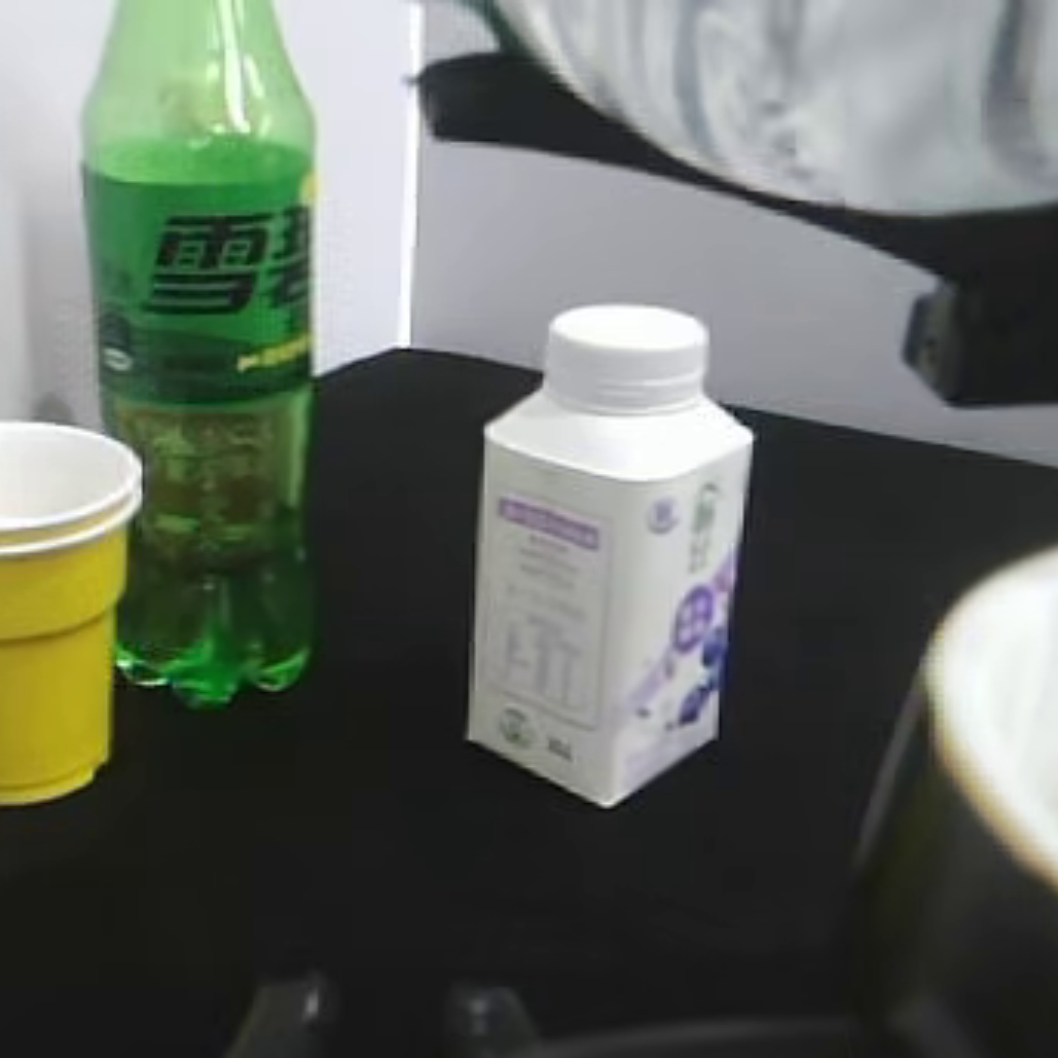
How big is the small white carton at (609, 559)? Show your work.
Real span: about 12.9 cm
Edges: (591, 799), (629, 307)
Apparent span = sqrt((629 - 591)^2 + (799 - 307)^2) = 493 px
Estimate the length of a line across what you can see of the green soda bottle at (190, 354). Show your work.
Real span: about 5.9 cm
Edges: (97, 354), (313, 354)
Apparent span = 313 - 97 = 216 px
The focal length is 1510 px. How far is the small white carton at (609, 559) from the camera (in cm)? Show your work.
Depth = focal length * real span / apparent span = 1510 * 12.9 / 493 = 39.5 cm
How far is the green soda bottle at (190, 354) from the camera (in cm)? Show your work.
Depth = focal length * real span / apparent span = 1510 * 5.9 / 216 = 41.2 cm
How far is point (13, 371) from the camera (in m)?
0.568
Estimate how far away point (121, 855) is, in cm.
38.1
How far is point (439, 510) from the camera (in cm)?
58.9
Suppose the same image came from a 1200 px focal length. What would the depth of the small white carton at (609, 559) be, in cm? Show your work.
Depth = focal length * real span / apparent span = 1200 * 12.9 / 493 = 31.4 cm
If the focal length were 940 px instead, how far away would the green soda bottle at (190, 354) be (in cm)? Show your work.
Depth = focal length * real span / apparent span = 940 * 5.9 / 216 = 25.7 cm
